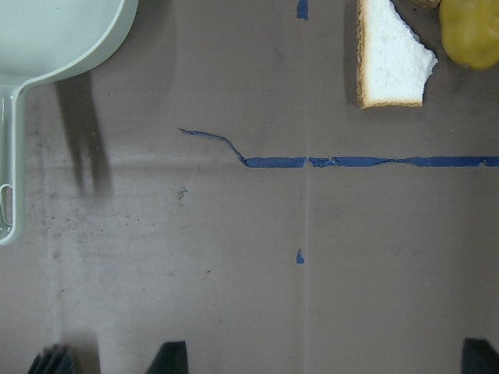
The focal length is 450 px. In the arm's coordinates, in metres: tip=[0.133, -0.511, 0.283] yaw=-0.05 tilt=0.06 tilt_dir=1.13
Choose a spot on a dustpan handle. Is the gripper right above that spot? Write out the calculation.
Dustpan handle: at (2, 198)
Where the gripper would land: (296, 230)
Gap right in the image ≈ -0.240 m
Gap up in the image ≈ 0.045 m
Image right, in the arm's axes = (cos(yaw), sin(yaw)) = (cos(-0.05), sin(-0.05)) = (0.999, -0.050)
Image up, in the arm's axes = (-sin(yaw), cos(yaw)) = (0.050, 0.999)
Move = gap right × image right + gap up × image up = -0.240 × (0.999, -0.050) + 0.045 × (0.050, 0.999) = (-0.238, 0.057) m
Target = tip + move = (0.133, -0.511) + (-0.238, 0.057) = (-0.105, -0.454) m
Distance to move = √((-0.238)² + 0.057²) = 0.245 m
Lined up (within 0.02 m)? 0.245 ≥ 0.02, so no
